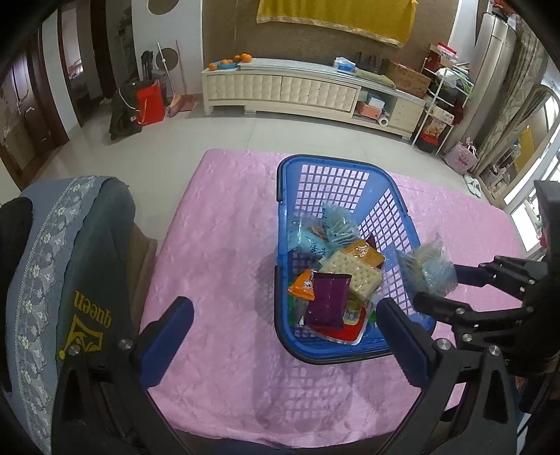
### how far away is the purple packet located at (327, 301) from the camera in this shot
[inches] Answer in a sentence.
The z-distance from the camera to the purple packet located at (327, 301) is 10.0 inches.

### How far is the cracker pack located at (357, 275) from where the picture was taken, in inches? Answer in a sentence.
In camera coordinates, the cracker pack located at (357, 275) has a depth of 10.5 inches.

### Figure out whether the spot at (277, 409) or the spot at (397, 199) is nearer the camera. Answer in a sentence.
Comparing the spot at (397, 199) and the spot at (277, 409), the smaller distance from the camera belongs to the spot at (277, 409).

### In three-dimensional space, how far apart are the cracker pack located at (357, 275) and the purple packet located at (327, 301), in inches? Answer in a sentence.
The vector from the cracker pack located at (357, 275) to the purple packet located at (327, 301) has a length of 2.1 inches.

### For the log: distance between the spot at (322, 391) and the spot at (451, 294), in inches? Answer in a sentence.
The spot at (451, 294) lies at a distance from the spot at (322, 391) of about 12.6 inches.

